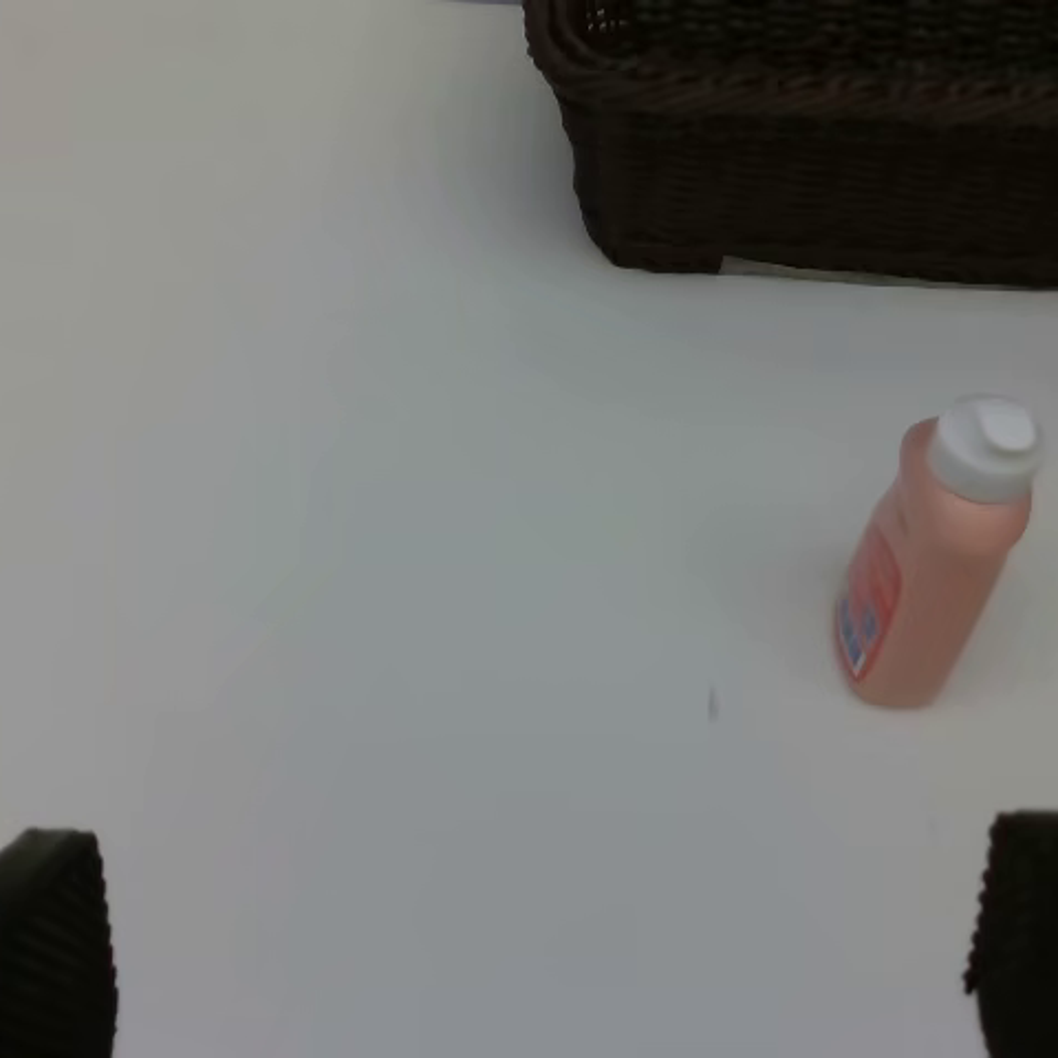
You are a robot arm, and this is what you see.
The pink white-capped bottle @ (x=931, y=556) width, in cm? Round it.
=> 4 cm
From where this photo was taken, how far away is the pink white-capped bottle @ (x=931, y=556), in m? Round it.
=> 0.35 m
